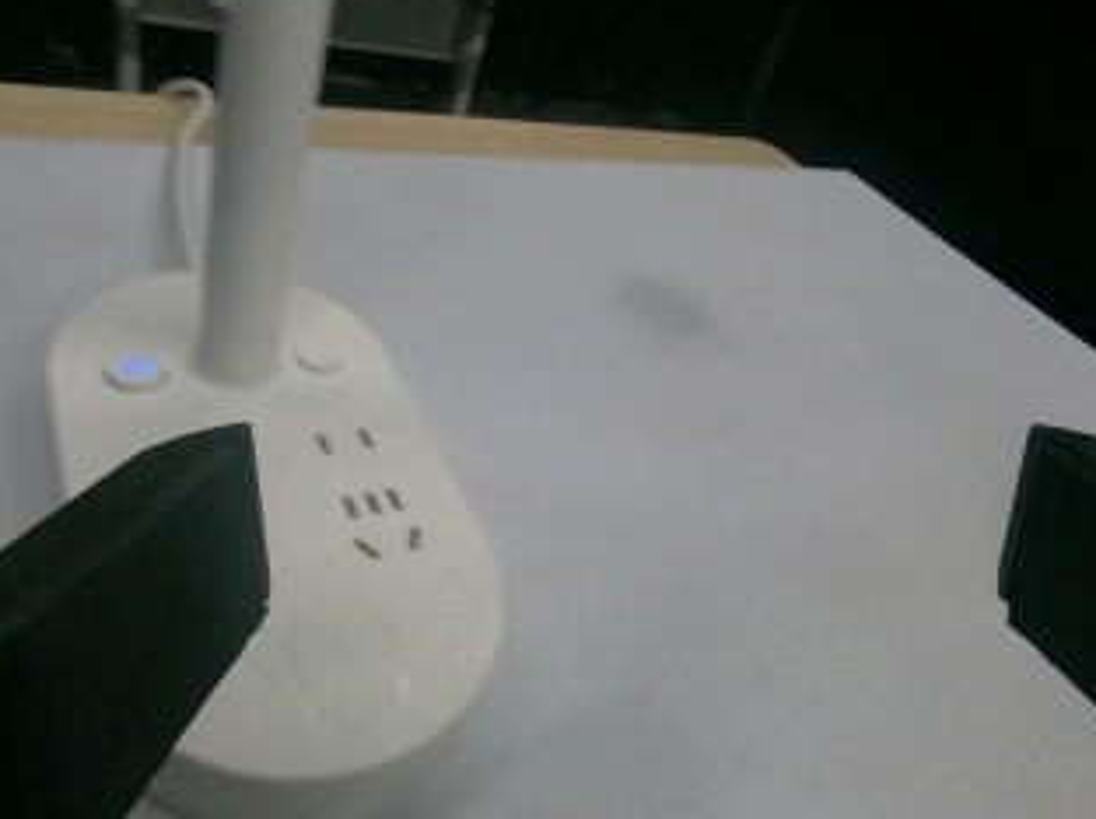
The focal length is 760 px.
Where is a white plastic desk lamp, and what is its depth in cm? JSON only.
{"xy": [211, 348], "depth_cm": 21.7}
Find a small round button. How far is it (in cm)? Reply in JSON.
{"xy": [134, 372], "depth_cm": 21.4}
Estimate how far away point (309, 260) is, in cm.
33.7
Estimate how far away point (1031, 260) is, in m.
1.051
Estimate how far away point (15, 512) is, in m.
0.209
